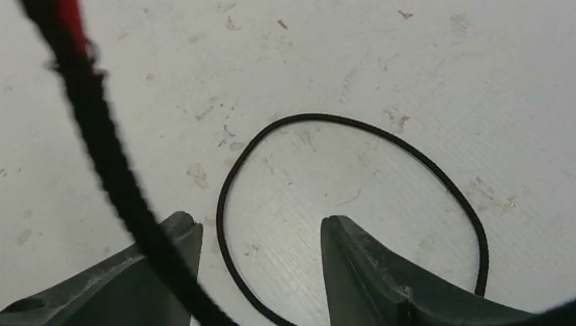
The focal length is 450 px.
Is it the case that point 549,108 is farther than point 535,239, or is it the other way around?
point 549,108

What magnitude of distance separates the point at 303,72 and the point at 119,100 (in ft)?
0.461

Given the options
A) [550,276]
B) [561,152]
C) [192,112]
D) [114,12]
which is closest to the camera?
[550,276]

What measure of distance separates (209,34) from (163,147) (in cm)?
10.7

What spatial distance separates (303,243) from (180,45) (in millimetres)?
195

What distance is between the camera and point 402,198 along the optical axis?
26.8 centimetres

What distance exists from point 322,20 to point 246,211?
165mm

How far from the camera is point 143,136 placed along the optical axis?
0.317 meters

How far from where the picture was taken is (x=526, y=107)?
11.28 inches

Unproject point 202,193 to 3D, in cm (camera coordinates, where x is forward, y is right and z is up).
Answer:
(28.8, -5.5, -2.0)

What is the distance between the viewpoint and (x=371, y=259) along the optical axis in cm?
10.1

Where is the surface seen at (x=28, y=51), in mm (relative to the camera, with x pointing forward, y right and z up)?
(383, -227, 98)

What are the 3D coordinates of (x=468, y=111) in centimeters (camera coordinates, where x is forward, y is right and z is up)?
(29.1, 11.4, 3.3)

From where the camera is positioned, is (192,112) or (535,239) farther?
(192,112)

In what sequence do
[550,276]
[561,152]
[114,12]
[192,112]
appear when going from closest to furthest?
[550,276] → [561,152] → [192,112] → [114,12]

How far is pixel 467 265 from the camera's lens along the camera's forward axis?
0.800 feet

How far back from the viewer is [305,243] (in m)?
0.262

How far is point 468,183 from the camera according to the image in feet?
0.876

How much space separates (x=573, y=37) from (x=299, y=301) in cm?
25.2

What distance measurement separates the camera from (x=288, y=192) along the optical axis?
0.919ft

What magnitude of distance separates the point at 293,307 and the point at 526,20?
9.99 inches

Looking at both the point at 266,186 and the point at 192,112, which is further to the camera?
the point at 192,112

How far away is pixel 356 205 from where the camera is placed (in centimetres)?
27.0
